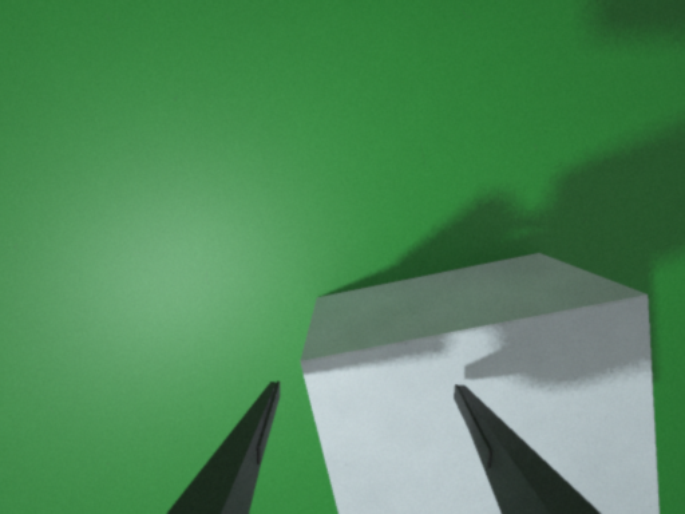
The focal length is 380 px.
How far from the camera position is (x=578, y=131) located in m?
0.21

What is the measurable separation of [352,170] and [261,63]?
3.03 inches

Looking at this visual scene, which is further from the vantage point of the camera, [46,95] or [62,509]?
[62,509]

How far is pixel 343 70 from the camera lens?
20.9cm

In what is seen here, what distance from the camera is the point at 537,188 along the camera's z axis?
0.22 metres

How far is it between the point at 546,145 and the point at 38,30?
291mm

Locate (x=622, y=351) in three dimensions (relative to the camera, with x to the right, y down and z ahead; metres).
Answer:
(0.111, 0.037, 0.149)

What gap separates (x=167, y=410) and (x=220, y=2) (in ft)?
0.82

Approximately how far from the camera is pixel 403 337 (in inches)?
6.04

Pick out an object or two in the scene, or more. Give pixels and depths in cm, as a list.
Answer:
- box (513,355): 15.0 cm

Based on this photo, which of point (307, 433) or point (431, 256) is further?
point (307, 433)

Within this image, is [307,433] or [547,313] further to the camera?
[307,433]

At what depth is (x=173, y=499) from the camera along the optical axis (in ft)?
0.88

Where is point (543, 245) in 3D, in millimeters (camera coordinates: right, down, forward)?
(122, -7, 227)

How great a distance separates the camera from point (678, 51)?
0.20 meters

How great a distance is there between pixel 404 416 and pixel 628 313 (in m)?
0.10

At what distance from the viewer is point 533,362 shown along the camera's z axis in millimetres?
151

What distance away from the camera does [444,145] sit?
21.6 centimetres
